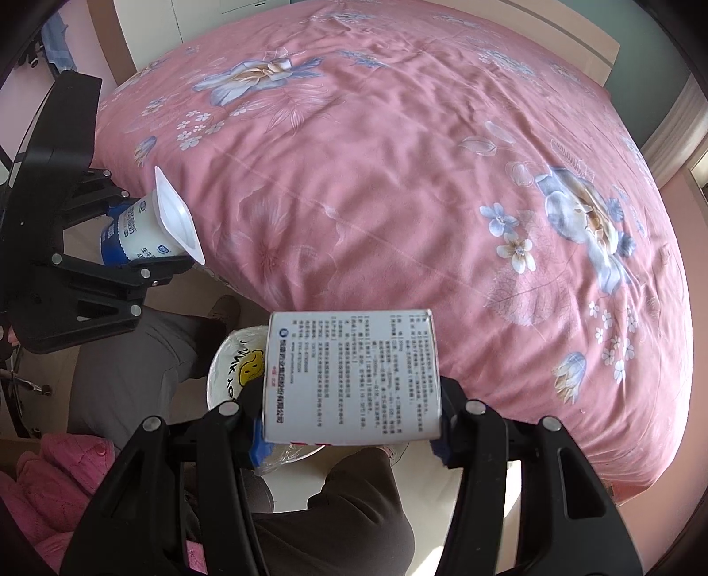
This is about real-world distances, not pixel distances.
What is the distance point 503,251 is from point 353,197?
0.508 feet

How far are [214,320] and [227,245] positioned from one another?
429 millimetres

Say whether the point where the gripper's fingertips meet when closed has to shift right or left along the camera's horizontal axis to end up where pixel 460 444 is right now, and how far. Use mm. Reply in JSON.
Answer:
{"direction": "right", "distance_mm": 30}

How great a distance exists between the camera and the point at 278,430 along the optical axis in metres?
0.070

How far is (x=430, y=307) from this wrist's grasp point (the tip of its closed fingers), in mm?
120

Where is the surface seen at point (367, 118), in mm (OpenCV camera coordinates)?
(22, -222, 303)

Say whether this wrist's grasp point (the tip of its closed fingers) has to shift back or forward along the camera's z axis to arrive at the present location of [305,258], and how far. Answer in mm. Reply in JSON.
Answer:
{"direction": "forward", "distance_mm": 124}

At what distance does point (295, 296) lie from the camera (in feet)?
0.889

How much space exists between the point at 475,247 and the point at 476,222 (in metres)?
0.029

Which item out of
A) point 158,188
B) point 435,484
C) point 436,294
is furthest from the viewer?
point 435,484

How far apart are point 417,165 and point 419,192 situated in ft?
0.143

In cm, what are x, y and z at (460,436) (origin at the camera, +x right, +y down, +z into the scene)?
(3.2, 4.3, 6.7)

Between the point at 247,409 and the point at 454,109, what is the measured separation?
0.459m

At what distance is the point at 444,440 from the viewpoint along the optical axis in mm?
70

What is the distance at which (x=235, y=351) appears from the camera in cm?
48.2

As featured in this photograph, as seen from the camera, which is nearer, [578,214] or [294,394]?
[294,394]

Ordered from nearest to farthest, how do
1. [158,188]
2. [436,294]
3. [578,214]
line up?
[158,188]
[436,294]
[578,214]

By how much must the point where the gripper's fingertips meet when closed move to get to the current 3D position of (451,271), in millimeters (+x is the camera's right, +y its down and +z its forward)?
(86, -52, 97)

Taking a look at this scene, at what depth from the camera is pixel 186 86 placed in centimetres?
35.4

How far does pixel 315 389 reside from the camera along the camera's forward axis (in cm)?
7.6

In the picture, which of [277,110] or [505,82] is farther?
[505,82]

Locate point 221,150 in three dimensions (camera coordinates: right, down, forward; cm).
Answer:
(-15.8, -16.9, 27.3)

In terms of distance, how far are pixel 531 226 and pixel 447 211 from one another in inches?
4.12

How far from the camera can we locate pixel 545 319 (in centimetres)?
21.4

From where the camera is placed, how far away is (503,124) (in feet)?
1.097

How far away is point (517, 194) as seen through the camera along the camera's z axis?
26.0cm

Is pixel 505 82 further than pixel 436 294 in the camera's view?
Yes
